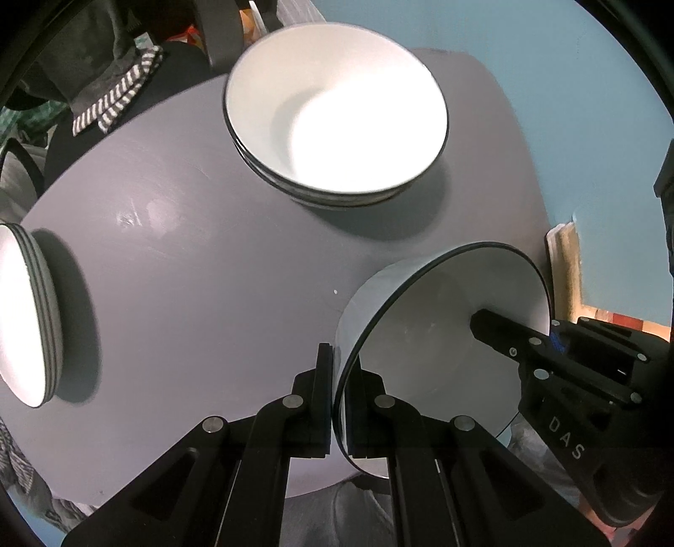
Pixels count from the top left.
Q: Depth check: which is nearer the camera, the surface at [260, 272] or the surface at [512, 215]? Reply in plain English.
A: The surface at [260, 272] is nearer the lens.
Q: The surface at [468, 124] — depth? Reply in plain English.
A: Approximately 0.189 m.
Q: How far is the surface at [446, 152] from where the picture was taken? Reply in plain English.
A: 0.188 m from the camera.
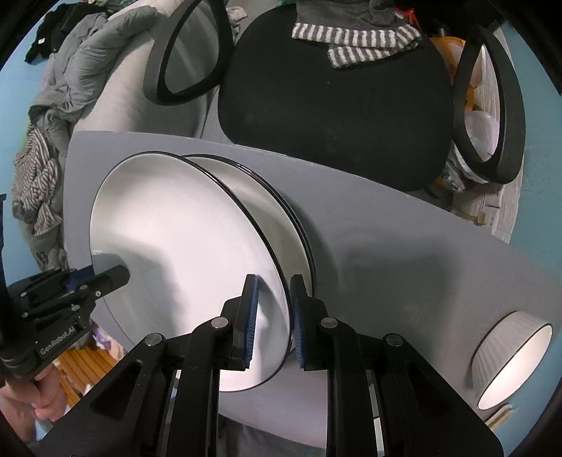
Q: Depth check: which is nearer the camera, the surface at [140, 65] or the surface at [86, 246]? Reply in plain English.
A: The surface at [86, 246] is nearer the lens.
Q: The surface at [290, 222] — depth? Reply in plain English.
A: Approximately 0.141 m.
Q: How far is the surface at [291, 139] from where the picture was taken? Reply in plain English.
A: 0.364 m from the camera.
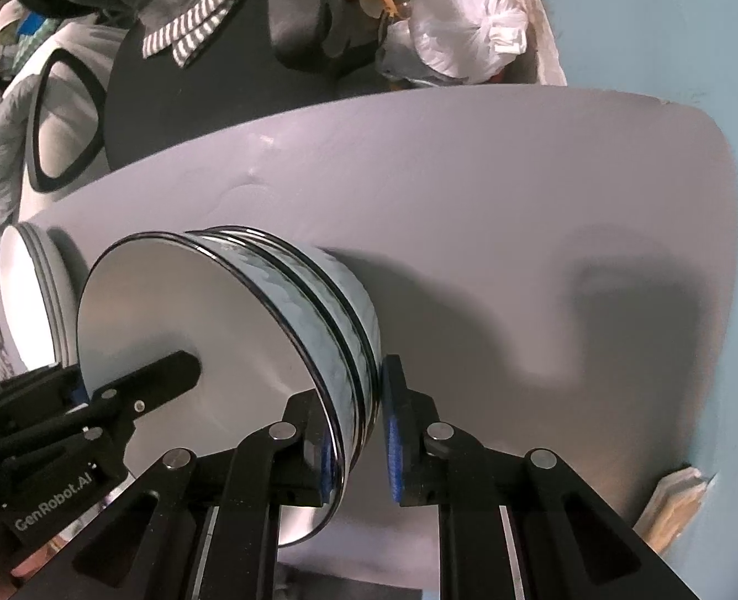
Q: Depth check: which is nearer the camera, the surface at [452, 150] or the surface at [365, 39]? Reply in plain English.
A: The surface at [452, 150] is nearer the lens.
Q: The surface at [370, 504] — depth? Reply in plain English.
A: Approximately 0.210 m.
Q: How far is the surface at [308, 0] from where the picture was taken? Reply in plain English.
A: 0.178 m from the camera.
